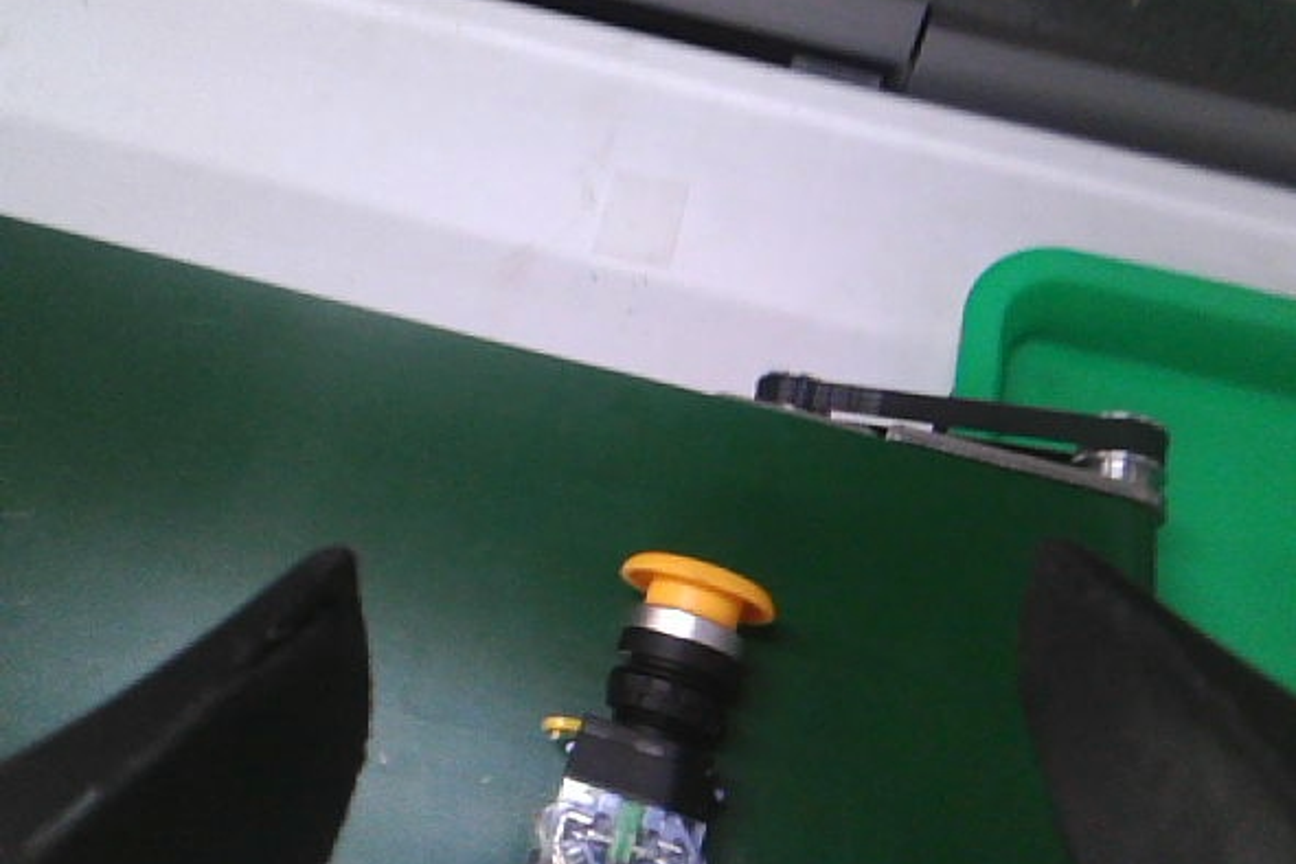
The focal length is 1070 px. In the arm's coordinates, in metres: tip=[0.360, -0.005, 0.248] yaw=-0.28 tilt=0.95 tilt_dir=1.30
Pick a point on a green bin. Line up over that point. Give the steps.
Green bin: pixel (1251, 468)
Where the gripper would land: (727, 854)
Gap right in the image ~ 0.185 m
Gap up in the image ~ 0.127 m
Image right, in the arm's axes = (cos(yaw), sin(yaw)) = (cos(-0.28), sin(-0.28)) = (0.961, -0.276)
Image up, in the arm's axes = (-sin(yaw), cos(yaw)) = (0.276, 0.961)
Move = gap right * image right + gap up * image up = 0.185 * (0.961, -0.276) + 0.127 * (0.276, 0.961) = (0.213, 0.071) m
New position = tip + move = (0.360, -0.005) + (0.213, 0.071) = (0.573, 0.066) m
Distance to move = sqrt(0.213**2 + 0.071**2) = 0.225 m
Already lined up (within 0.02 m)? 0.225 >= 0.02, so no
